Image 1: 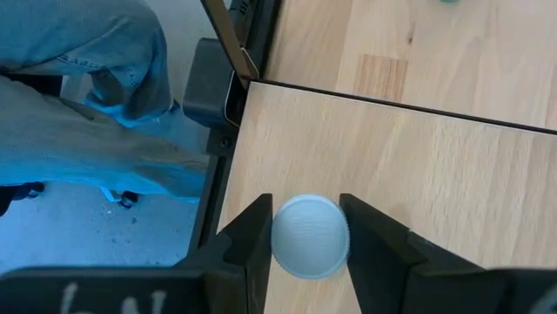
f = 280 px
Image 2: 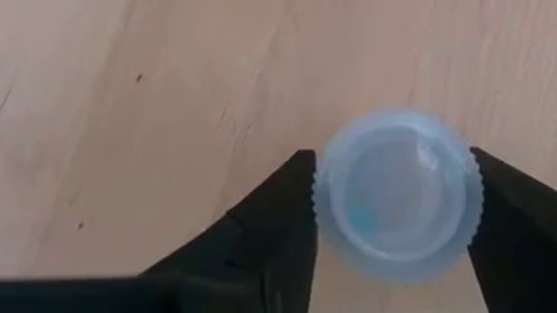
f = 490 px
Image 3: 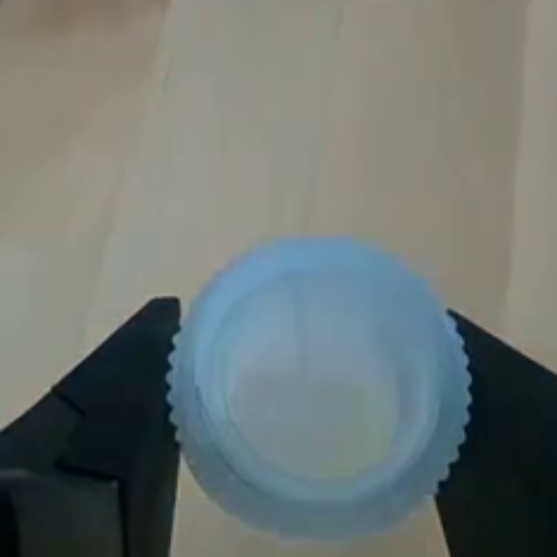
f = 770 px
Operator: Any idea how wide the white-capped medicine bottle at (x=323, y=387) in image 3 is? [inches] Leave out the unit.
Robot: 1.2
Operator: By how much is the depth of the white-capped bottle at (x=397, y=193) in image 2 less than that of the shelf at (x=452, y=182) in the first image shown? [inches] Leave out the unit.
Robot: 2.3
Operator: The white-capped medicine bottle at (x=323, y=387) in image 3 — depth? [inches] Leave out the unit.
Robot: 3.1
